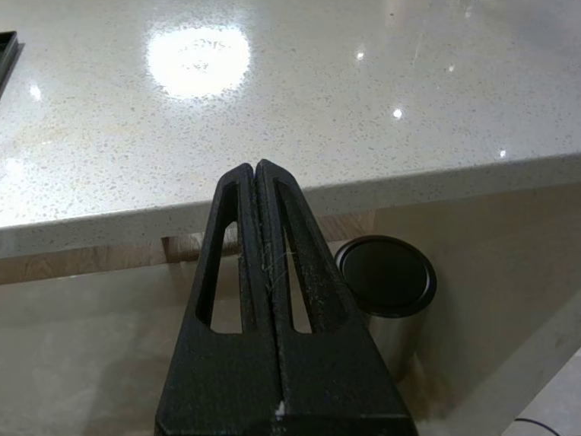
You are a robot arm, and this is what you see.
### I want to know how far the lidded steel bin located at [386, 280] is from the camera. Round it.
About 101 centimetres

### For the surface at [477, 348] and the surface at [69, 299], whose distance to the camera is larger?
The surface at [69, 299]

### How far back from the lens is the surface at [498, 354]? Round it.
About 89 centimetres

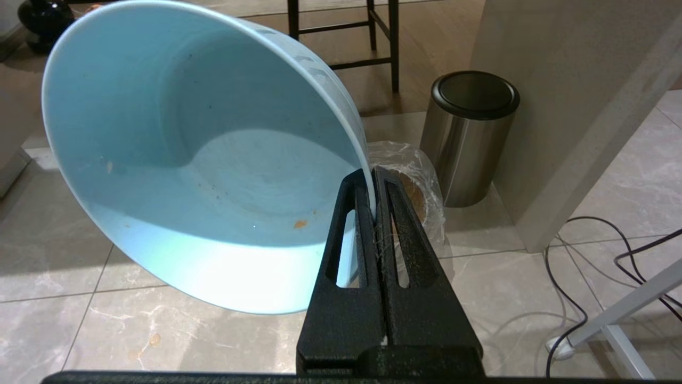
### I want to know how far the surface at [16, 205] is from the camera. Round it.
About 106 centimetres

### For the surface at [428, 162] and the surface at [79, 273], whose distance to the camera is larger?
The surface at [79, 273]

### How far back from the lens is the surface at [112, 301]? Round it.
About 84 centimetres

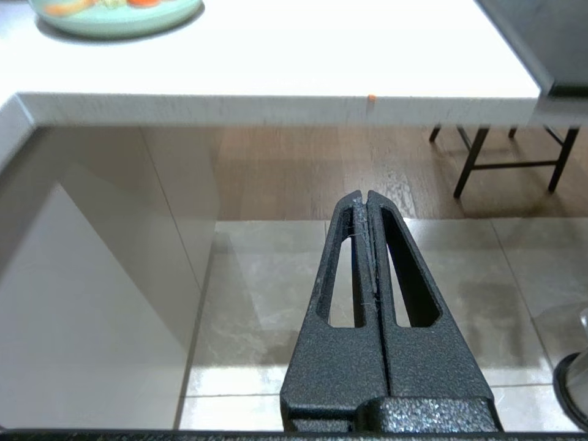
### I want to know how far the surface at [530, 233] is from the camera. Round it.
About 137 centimetres

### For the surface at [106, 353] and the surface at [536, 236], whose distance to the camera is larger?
The surface at [536, 236]

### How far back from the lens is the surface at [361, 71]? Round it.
About 41 centimetres

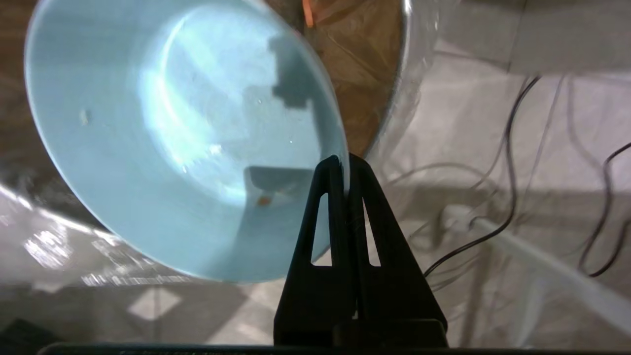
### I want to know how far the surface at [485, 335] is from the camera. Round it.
About 62 centimetres

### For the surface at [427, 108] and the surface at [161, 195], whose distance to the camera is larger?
The surface at [427, 108]

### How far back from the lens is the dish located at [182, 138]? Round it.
About 17 centimetres

